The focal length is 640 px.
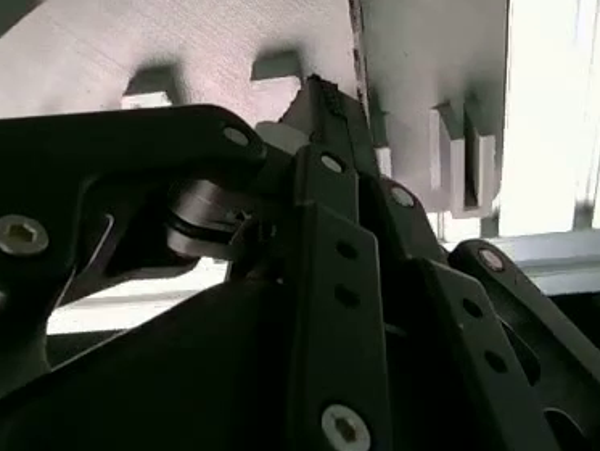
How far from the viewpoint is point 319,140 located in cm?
14.2

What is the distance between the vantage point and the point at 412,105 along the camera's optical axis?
23.6 cm

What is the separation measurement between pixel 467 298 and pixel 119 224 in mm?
57

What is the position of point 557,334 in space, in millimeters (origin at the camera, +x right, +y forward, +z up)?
(44, 113, -18)

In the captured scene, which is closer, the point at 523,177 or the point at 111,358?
the point at 111,358

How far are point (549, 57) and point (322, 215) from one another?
0.165m

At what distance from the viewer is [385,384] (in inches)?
3.05

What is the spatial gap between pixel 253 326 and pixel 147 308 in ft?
0.779

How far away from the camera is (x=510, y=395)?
8.4 centimetres

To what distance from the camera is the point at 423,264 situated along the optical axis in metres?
0.107

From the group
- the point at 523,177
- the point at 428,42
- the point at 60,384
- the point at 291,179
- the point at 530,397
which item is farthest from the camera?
the point at 523,177

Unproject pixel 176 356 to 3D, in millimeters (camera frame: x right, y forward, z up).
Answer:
(-14, 75, -15)

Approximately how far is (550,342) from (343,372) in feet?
0.174

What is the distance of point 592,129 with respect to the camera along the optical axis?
9.72 inches

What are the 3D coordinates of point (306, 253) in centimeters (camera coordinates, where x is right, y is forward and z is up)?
(0.1, 9.2, -0.4)

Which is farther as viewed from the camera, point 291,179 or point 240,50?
point 240,50

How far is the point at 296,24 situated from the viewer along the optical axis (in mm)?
217

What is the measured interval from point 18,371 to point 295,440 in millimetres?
33

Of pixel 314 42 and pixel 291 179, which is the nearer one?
pixel 291 179

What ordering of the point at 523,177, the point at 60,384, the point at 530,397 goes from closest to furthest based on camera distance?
the point at 60,384, the point at 530,397, the point at 523,177

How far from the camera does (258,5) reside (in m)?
0.212

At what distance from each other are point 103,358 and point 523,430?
50 millimetres

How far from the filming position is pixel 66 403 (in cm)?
6.4
